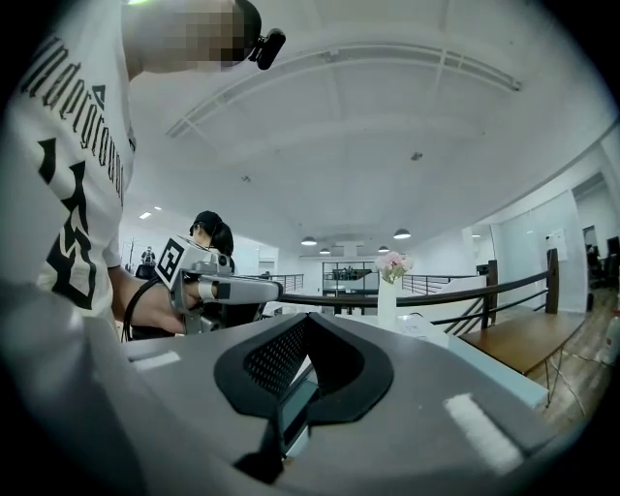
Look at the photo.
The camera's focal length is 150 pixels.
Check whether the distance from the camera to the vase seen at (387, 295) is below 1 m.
Yes.

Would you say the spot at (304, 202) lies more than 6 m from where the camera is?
No.

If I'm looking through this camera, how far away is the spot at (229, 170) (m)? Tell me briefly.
Seen from the camera, the spot at (229, 170) lies at a depth of 2.97 m.

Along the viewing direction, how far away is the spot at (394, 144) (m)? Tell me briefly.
The range from the camera to the spot at (394, 144) is 2.33 m.

